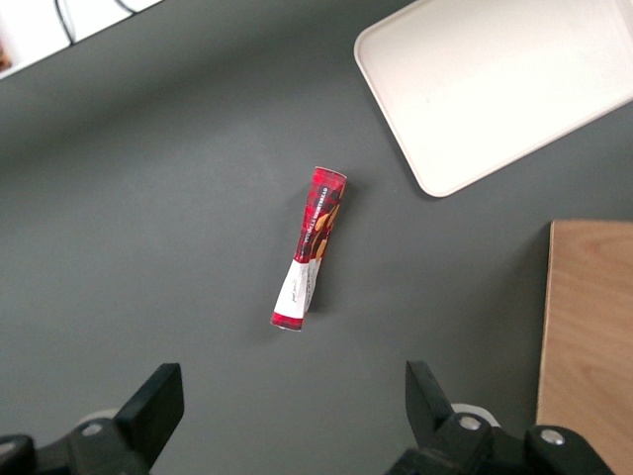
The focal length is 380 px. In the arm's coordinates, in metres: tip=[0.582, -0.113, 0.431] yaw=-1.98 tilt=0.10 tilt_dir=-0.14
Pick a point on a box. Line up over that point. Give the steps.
Box: at (310, 248)
Going straight down, the gripper lands at: (316, 259)
Error right in the image ≈ -0.007 m
Error up in the image ≈ 0.021 m
Image right, in the arm's axes = (cos(yaw), sin(yaw)) = (cos(-1.98), sin(-1.98)) = (-0.398, -0.917)
Image up, in the arm's axes = (-sin(yaw), cos(yaw)) = (0.917, -0.398)
Move = error right × image right + error up × image up = -0.007 × (-0.398, -0.917) + 0.021 × (0.917, -0.398) = (0.022, -0.002) m
Goal = tip + move = (0.582, -0.113) + (0.022, -0.002) = (0.604, -0.115) m
Length of the move = √(0.022² + (-0.002)²) = 0.022 m
Lined up already (within 0.02 m)? 0.022 ≥ 0.02, so no
